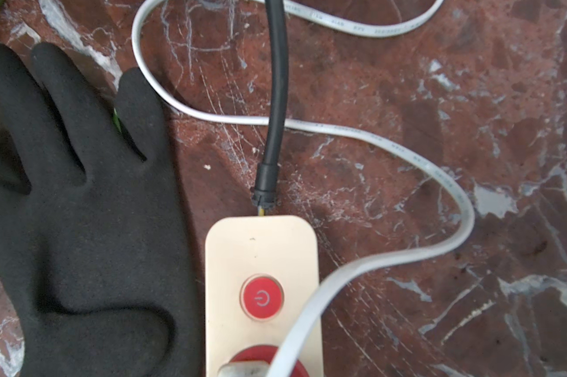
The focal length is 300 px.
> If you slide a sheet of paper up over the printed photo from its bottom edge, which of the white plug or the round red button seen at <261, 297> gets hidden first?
The white plug
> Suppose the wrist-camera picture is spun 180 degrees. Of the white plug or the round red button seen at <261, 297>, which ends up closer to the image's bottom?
The round red button
